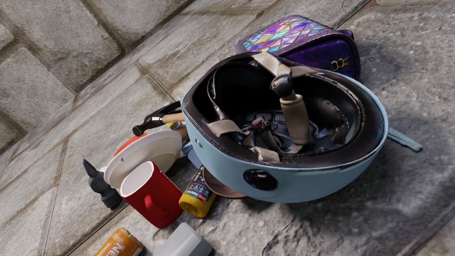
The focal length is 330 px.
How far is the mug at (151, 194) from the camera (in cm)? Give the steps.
Edge pixels: (130, 172), (176, 218)
Real size ≈ 12.1 cm
Apparent size = √((176 − 130)² + (218 − 172)²) = 65 px
Depth = focal length × real size ÷ apparent size = 330 × 12.1 ÷ 65 = 61.4 cm
